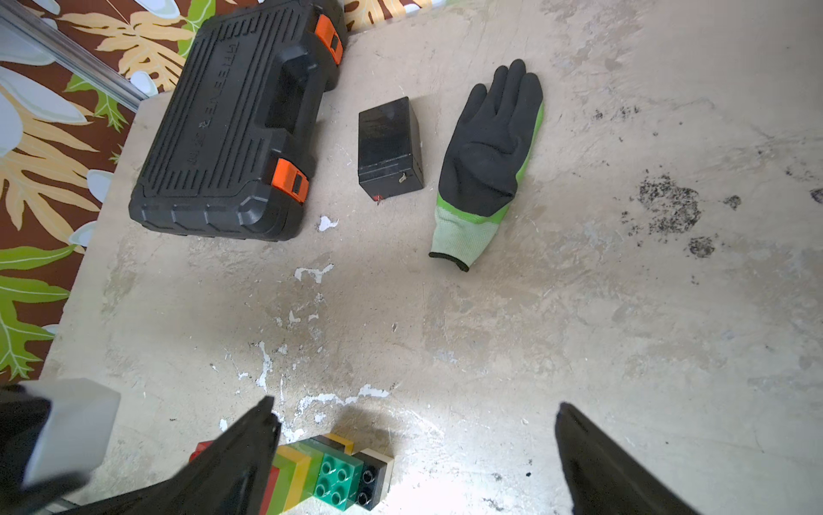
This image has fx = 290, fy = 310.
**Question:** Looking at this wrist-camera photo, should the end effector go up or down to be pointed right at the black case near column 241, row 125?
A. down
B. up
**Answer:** B

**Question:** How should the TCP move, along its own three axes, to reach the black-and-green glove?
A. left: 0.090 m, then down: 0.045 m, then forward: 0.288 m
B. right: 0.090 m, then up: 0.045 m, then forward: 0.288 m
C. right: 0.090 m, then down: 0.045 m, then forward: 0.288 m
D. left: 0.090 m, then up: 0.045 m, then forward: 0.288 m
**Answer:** B

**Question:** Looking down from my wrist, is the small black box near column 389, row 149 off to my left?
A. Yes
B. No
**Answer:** A

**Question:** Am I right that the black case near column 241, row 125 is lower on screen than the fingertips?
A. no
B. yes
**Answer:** A

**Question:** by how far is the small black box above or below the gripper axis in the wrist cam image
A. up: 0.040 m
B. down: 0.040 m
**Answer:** A

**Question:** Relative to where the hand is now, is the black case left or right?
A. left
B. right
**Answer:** A

